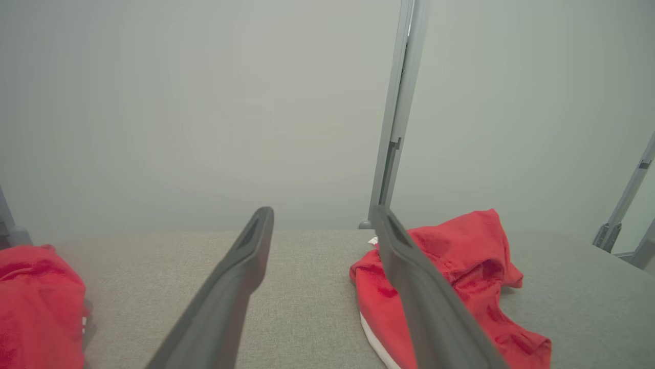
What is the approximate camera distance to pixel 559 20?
2.102 feet

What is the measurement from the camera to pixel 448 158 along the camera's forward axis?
75.9cm

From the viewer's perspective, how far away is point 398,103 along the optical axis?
0.68m

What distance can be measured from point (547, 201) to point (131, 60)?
1.30 metres

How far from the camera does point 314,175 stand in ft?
2.31

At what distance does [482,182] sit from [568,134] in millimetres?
323

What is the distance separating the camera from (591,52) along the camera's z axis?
68.6 centimetres

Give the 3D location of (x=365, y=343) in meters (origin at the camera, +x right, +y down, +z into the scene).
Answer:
(0.037, 0.144, 0.245)

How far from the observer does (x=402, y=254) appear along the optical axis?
7.9cm

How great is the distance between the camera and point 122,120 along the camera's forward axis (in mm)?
567

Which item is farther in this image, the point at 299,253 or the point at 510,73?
the point at 510,73

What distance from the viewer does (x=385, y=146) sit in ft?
2.34

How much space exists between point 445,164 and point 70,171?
1003 mm

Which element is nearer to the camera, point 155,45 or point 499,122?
point 155,45

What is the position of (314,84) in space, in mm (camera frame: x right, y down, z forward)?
(-31, -273, 614)

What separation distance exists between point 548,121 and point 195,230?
1108mm

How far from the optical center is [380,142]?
705mm

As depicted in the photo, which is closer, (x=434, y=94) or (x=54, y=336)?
(x=54, y=336)

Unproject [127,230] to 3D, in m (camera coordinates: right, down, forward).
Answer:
(-0.544, 0.092, 0.668)

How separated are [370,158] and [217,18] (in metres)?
0.49

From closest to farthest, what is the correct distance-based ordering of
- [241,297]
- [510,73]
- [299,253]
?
[241,297] < [299,253] < [510,73]

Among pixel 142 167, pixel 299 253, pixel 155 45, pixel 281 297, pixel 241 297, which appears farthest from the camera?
pixel 142 167

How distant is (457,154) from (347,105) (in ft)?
1.23
